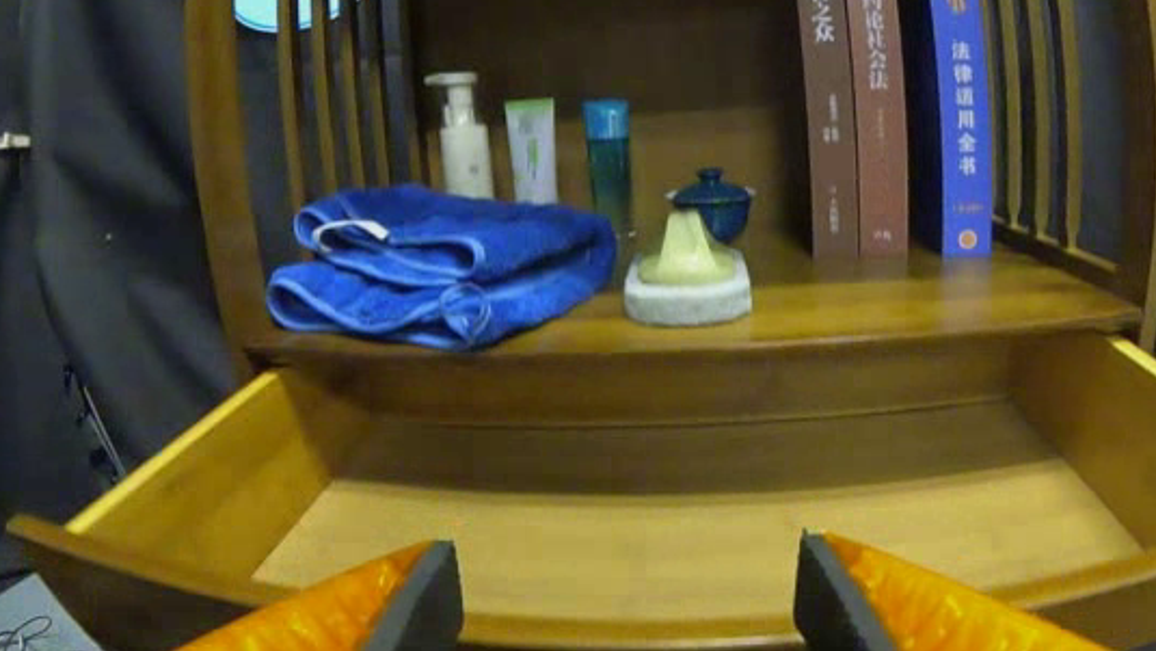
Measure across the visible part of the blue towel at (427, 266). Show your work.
Real size ≈ 18.5 cm
Opposite edges: (309, 251), (599, 288)
Size in pixels = sqrt((599 - 309)^2 + (288 - 251)^2) = 292 px
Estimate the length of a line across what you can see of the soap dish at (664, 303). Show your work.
Real size ≈ 6.8 cm
Opposite edges: (625, 298), (748, 283)
Size in pixels = sqrt((748 - 625)^2 + (298 - 283)^2) = 124 px
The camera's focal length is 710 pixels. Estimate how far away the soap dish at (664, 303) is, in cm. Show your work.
Distance from the camera = focal length * real size / size in pixels = 710 * 6.8 / 124 = 38.9 cm
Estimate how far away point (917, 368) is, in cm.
44.6
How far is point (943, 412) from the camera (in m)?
0.448
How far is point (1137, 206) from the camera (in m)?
0.319
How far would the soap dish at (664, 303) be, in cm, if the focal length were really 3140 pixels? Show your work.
Distance from the camera = focal length * real size / size in pixels = 3140 * 6.8 / 124 = 172.2 cm
